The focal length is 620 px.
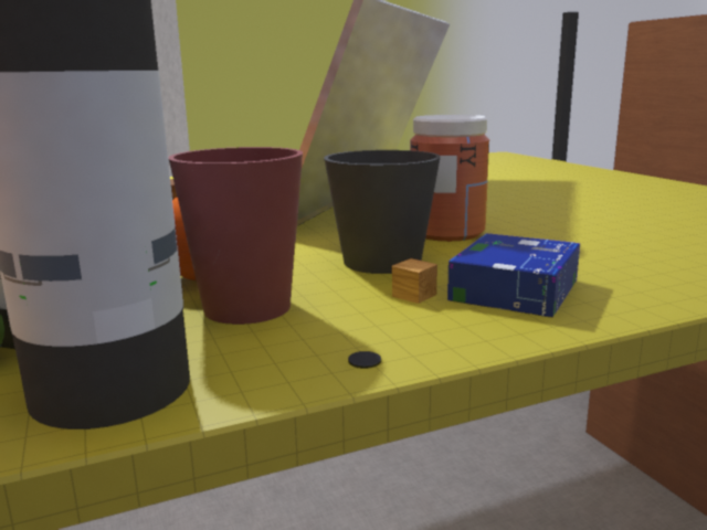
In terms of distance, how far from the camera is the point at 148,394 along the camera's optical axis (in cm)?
28.2

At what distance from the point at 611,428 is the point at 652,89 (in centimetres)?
86.7

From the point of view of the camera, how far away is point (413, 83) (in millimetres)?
793

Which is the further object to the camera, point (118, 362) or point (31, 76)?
point (118, 362)

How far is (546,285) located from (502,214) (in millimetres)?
295

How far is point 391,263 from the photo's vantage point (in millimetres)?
475

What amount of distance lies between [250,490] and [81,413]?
4.471ft

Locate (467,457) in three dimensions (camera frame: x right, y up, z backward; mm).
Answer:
(302, -510, -1652)

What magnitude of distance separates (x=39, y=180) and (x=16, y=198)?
1.3 centimetres

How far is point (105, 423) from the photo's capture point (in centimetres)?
27.5

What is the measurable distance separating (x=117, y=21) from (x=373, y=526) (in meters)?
1.36

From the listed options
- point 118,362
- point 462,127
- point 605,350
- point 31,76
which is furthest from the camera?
point 462,127

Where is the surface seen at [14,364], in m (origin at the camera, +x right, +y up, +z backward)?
(-0.183, -0.054, -0.338)

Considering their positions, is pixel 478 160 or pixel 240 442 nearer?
pixel 240 442

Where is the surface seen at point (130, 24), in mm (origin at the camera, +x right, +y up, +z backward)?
(-88, 95, -247)

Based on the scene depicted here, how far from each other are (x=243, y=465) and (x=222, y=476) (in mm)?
10

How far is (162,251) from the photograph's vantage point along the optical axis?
0.28 m

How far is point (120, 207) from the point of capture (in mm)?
256

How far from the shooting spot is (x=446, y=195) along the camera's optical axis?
549 millimetres

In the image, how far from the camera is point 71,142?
24.0 centimetres

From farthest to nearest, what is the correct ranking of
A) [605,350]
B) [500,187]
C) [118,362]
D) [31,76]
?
[500,187], [605,350], [118,362], [31,76]

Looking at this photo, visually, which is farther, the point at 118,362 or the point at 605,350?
the point at 605,350

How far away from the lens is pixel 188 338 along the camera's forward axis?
0.37 meters
